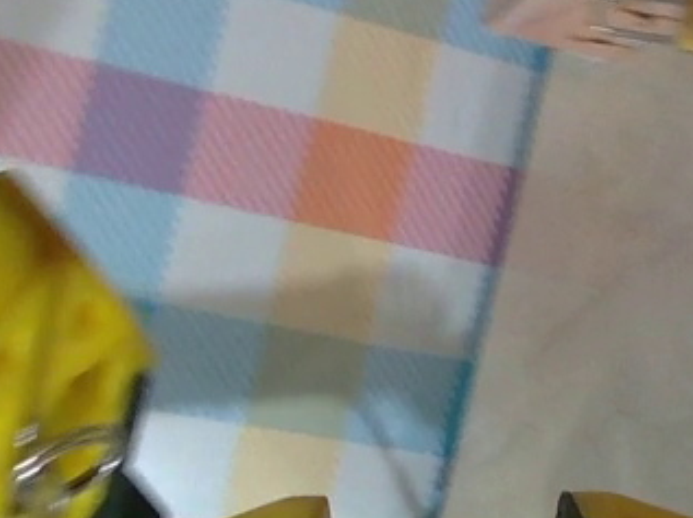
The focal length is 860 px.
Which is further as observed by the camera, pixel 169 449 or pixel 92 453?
pixel 169 449

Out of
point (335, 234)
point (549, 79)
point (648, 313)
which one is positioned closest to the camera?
point (648, 313)

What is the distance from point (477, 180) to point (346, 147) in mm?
118

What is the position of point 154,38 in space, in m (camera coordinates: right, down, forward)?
(-0.149, -0.173, 0.682)

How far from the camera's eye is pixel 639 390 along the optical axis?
0.432 meters

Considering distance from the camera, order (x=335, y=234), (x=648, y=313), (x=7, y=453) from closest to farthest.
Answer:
1. (x=7, y=453)
2. (x=648, y=313)
3. (x=335, y=234)

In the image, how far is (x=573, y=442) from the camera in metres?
0.491

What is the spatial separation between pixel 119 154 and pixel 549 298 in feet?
1.160

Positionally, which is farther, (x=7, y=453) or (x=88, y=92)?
(x=88, y=92)

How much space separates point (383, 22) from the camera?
0.707 m

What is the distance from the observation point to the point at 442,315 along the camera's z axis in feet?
2.448

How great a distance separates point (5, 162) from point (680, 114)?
0.496 meters

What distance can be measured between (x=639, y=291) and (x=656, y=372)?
0.165 feet

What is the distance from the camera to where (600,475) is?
453 millimetres

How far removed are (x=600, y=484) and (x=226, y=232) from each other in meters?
0.374

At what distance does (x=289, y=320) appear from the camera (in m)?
0.726

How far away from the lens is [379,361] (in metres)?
0.743

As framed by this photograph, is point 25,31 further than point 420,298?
No

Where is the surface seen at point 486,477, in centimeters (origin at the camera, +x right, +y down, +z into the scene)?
(10.0, 15.5, 61.0)

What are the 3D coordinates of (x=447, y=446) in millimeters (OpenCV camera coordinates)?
(90, 166, 762)

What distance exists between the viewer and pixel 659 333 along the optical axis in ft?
1.387

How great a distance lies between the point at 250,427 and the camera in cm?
73.3

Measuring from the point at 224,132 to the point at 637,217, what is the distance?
14.03 inches
